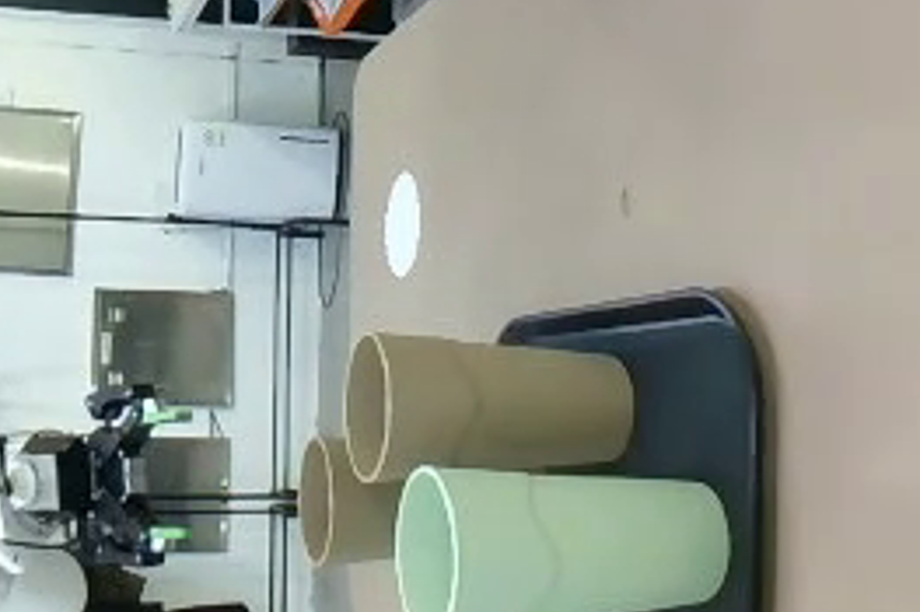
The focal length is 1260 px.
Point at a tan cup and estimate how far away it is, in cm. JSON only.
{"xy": [425, 400], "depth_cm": 68.2}
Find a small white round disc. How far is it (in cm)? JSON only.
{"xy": [404, 215], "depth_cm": 116.0}
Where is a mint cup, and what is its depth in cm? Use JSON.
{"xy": [505, 550], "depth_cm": 58.2}
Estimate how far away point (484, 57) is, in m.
0.986
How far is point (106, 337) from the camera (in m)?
4.538
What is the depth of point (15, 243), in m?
4.470
